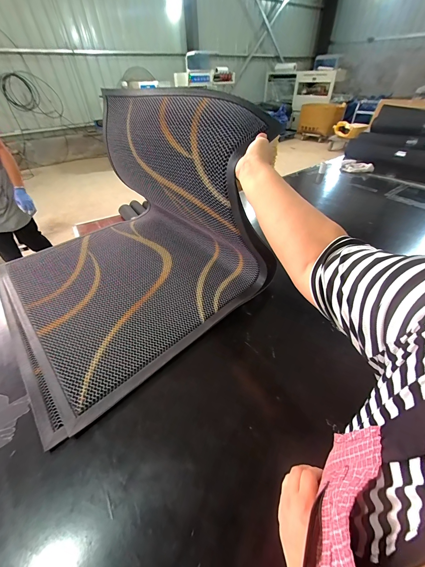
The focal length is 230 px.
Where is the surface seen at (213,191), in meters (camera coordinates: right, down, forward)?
(0.003, -0.216, 0.543)

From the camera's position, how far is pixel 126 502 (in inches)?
15.18

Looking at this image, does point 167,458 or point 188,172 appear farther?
point 188,172

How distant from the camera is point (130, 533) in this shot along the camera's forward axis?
0.359 meters

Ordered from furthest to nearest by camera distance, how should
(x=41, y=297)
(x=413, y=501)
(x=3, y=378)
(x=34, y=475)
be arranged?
(x=41, y=297), (x=3, y=378), (x=34, y=475), (x=413, y=501)

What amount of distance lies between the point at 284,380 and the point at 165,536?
0.338 meters

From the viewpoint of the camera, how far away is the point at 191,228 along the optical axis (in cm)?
97.1

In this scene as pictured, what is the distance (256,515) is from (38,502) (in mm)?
359

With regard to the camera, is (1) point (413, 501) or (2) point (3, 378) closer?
(1) point (413, 501)

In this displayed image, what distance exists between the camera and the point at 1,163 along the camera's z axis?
5.375 feet

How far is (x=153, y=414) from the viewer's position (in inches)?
18.80

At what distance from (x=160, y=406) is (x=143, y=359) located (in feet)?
0.392

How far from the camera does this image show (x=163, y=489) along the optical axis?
0.393m

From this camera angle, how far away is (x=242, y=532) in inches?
13.93

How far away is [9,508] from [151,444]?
0.233m

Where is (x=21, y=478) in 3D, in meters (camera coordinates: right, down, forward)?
(-0.336, 0.343, 0.412)

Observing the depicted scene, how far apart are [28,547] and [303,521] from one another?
0.409m

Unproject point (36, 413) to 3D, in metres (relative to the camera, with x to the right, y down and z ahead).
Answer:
(-0.362, 0.268, 0.483)

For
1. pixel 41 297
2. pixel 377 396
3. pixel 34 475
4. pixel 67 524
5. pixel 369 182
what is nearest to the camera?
pixel 377 396

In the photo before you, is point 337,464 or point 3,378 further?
point 3,378

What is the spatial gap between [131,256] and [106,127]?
545 millimetres

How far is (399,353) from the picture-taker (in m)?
0.228

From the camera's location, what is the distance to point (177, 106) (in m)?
0.638
